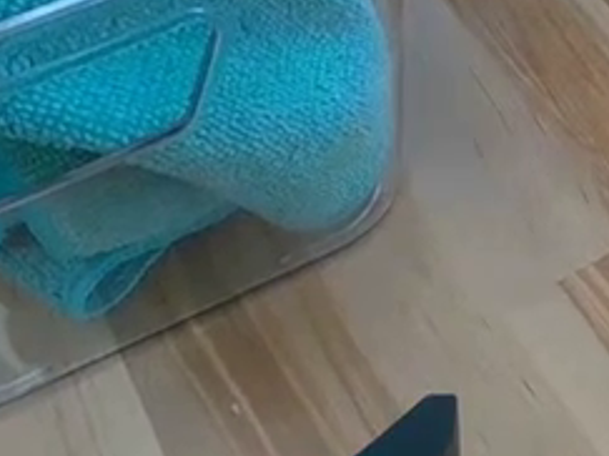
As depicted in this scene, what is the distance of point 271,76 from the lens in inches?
7.06

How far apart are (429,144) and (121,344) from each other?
10.0cm

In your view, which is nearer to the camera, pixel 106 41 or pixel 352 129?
pixel 106 41

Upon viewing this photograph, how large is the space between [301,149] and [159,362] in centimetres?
6.9

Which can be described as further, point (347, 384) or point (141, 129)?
point (347, 384)

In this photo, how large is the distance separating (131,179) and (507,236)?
96 mm

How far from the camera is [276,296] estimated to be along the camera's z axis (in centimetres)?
22.1

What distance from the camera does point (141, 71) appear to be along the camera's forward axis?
0.550 ft

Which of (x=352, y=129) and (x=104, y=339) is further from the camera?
(x=104, y=339)

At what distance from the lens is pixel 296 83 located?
0.598 ft

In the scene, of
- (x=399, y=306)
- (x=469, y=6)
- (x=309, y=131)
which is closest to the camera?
(x=309, y=131)

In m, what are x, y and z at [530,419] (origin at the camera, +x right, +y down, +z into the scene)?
(0.054, 0.046, 0.188)

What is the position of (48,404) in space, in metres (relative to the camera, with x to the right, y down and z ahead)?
(-0.062, 0.045, 0.218)

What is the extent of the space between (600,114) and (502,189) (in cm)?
4.0

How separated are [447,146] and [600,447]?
98mm

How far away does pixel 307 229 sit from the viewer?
0.221 metres

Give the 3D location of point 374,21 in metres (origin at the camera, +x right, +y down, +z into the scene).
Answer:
(0.016, -0.045, 0.184)

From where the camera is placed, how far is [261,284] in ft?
0.736

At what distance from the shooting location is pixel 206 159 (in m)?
0.180

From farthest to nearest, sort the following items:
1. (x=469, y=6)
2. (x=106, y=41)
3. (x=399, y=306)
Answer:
(x=469, y=6), (x=399, y=306), (x=106, y=41)

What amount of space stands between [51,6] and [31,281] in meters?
0.077

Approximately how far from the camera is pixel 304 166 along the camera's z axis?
0.194 m

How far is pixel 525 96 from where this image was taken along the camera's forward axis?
0.242m
